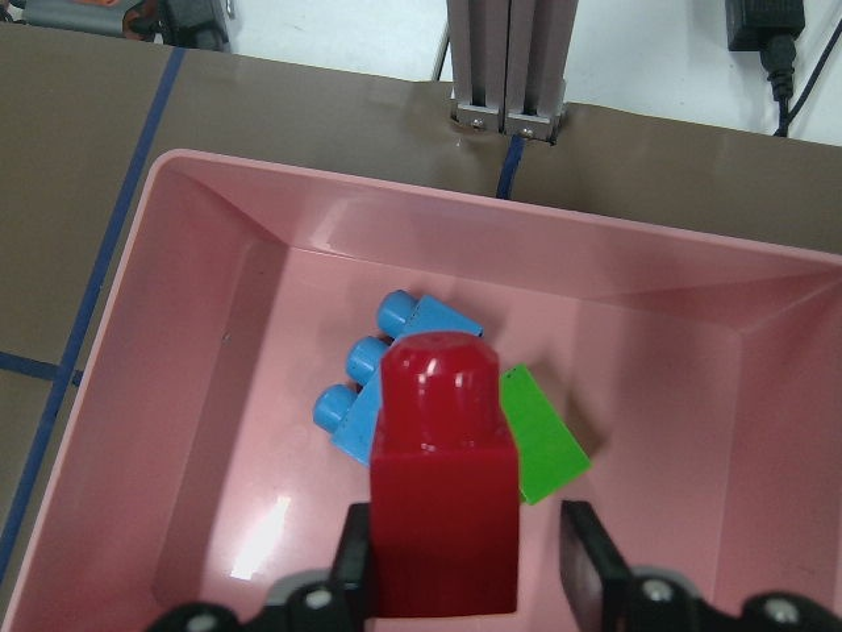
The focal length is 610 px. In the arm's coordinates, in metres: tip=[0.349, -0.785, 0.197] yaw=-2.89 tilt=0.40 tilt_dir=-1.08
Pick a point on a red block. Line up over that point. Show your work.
Red block: pixel (445, 497)
Going straight down, the gripper lands at: (470, 540)
Gap right in the picture ≈ -0.003 m
Gap up in the picture ≈ 0.011 m
Picture right, in the arm's axes = (cos(yaw), sin(yaw)) = (cos(-2.89), sin(-2.89)) = (-0.969, -0.249)
Picture up, in the arm's axes = (-sin(yaw), cos(yaw)) = (0.249, -0.969)
Move = gap right × picture right + gap up × picture up = -0.003 × (-0.969, -0.249) + 0.011 × (0.249, -0.969) = (0.006, -0.010) m
Target = tip + move = (0.349, -0.785) + (0.006, -0.010) = (0.355, -0.795) m
Length of the move = √(0.006² + (-0.010)²) = 0.012 m
Lined up to begin with (within 0.02 m)? 0.012 < 0.02, so yes
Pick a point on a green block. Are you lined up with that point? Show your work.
Green block: pixel (550, 454)
Going straight down, the gripper lands at: (470, 540)
Gap right in the picture ≈ 0.037 m
Gap up in the picture ≈ 0.031 m
Picture right, in the arm's axes = (cos(yaw), sin(yaw)) = (cos(-2.89), sin(-2.89)) = (-0.969, -0.249)
Picture up, in the arm's axes = (-sin(yaw), cos(yaw)) = (0.249, -0.969)
Move = gap right × picture right + gap up × picture up = 0.037 × (-0.969, -0.249) + 0.031 × (0.249, -0.969) = (-0.028, -0.039) m
Target = tip + move = (0.349, -0.785) + (-0.028, -0.039) = (0.321, -0.824) m
Length of the move = √((-0.028)² + (-0.039)²) = 0.048 m
Lined up (within 0.02 m)? 0.048 ≥ 0.02, so no
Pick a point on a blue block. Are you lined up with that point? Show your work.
Blue block: pixel (346, 414)
Going straight down, the gripper lands at: (470, 540)
Gap right in the picture ≈ -0.069 m
Gap up in the picture ≈ 0.055 m
Picture right, in the arm's axes = (cos(yaw), sin(yaw)) = (cos(-2.89), sin(-2.89)) = (-0.969, -0.249)
Picture up, in the arm's axes = (-sin(yaw), cos(yaw)) = (0.249, -0.969)
Move = gap right × picture right + gap up × picture up = -0.069 × (-0.969, -0.249) + 0.055 × (0.249, -0.969) = (0.081, -0.036) m
Target = tip + move = (0.349, -0.785) + (0.081, -0.036) = (0.430, -0.821) m
Length of the move = √(0.081² + (-0.036)²) = 0.089 m
Lined up (within 0.02 m)? 0.089 ≥ 0.02, so no
